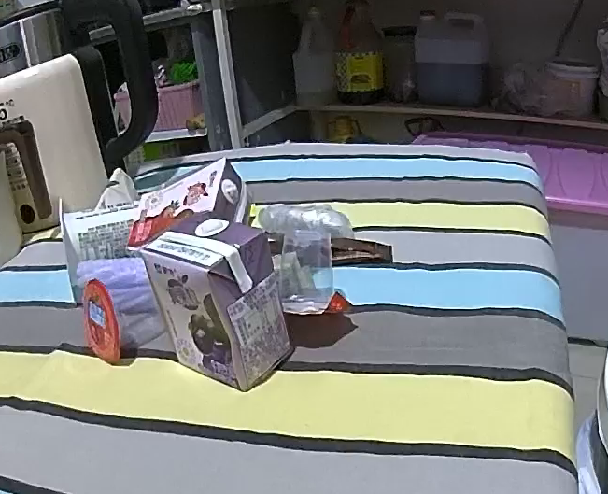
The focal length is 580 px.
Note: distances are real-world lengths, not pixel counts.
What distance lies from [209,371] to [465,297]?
145mm

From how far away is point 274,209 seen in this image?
16.10 inches

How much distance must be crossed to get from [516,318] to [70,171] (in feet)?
1.424

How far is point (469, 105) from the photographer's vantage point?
1.245 metres

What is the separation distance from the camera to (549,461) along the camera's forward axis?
19.6 centimetres

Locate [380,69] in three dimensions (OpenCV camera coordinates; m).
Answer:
(0.167, -0.427, 1.317)

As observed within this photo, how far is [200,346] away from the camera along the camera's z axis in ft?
0.895

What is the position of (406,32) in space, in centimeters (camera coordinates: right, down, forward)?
(22.1, -51.6, 128.1)

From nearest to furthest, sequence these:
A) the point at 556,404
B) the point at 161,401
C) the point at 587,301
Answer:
the point at 556,404 < the point at 161,401 < the point at 587,301

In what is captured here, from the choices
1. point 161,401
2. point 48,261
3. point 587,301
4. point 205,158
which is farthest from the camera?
point 587,301

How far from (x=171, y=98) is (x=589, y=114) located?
89.6cm

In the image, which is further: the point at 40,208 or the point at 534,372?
the point at 40,208

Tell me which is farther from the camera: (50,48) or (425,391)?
(50,48)

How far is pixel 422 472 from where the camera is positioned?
0.663 feet

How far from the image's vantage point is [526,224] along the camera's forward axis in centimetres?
38.9

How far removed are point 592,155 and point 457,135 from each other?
1.014 ft

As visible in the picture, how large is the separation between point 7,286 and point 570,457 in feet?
1.383

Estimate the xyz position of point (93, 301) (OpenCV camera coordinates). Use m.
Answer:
(-0.117, 0.025, 0.304)

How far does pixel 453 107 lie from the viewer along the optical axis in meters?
1.254

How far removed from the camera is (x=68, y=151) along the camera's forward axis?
523 millimetres

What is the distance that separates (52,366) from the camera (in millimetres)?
309

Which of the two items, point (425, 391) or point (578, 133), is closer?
point (425, 391)

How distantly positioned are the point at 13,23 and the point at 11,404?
0.374m
